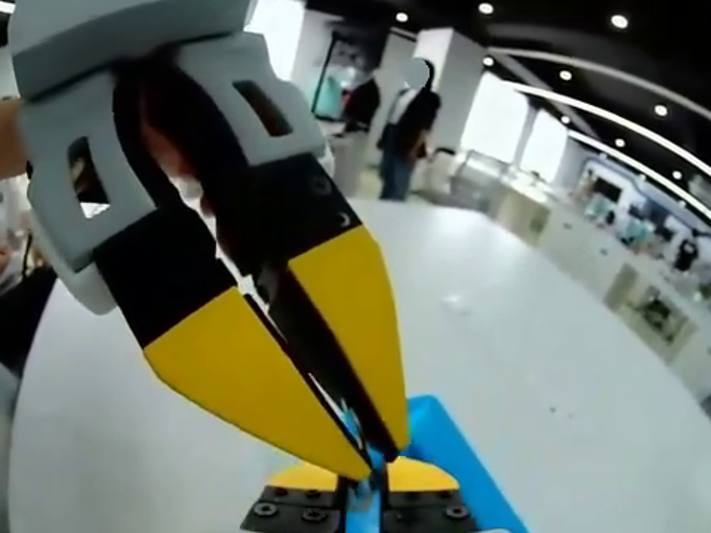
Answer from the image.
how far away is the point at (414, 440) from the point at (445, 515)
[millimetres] 207
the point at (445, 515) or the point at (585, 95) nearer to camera point at (445, 515)
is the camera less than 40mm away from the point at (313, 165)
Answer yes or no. No.
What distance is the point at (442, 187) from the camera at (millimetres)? 2959
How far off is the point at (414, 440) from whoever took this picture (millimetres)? 243
